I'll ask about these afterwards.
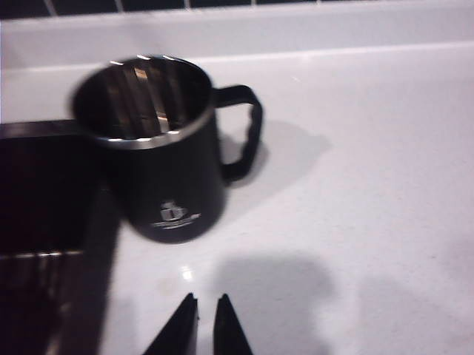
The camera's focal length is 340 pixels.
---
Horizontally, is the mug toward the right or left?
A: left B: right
A: left
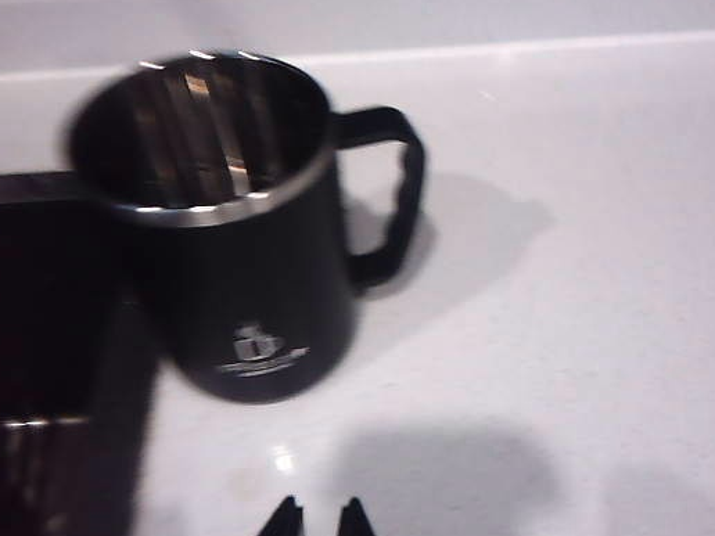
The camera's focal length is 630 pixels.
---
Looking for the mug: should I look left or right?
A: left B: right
A: left
